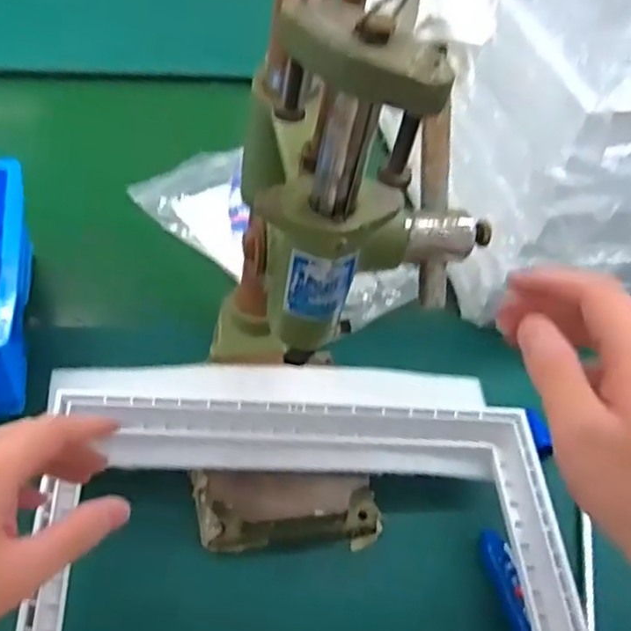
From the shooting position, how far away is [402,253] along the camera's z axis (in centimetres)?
38.3

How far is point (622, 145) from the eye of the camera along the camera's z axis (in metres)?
0.500

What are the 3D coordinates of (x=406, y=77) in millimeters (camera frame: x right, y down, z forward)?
(32, -86, 267)

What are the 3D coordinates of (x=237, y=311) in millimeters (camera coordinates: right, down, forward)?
(-63, -2, 539)

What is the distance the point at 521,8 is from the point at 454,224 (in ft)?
0.689

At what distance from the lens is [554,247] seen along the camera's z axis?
528mm

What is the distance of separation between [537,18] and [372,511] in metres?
0.354

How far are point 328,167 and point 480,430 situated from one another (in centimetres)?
25.2

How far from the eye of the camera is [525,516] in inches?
18.13

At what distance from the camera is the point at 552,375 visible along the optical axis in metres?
0.316

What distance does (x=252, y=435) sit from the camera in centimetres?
46.6

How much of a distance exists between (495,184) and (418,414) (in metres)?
0.208

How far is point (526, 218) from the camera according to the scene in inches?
21.77

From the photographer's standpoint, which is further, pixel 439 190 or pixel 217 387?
pixel 217 387

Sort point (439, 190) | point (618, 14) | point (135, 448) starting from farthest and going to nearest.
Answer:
1. point (618, 14)
2. point (135, 448)
3. point (439, 190)

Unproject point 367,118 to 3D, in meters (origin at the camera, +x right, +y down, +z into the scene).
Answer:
(0.020, -0.080, 0.298)

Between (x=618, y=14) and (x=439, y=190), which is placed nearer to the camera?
(x=439, y=190)

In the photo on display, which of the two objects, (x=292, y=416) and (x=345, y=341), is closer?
(x=292, y=416)

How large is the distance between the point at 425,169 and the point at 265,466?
21.3 cm

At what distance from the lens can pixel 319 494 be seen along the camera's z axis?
0.464 meters

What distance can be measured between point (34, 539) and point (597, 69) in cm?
42.7

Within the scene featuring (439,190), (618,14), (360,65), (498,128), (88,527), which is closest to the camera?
(360,65)

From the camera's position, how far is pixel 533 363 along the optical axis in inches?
12.89
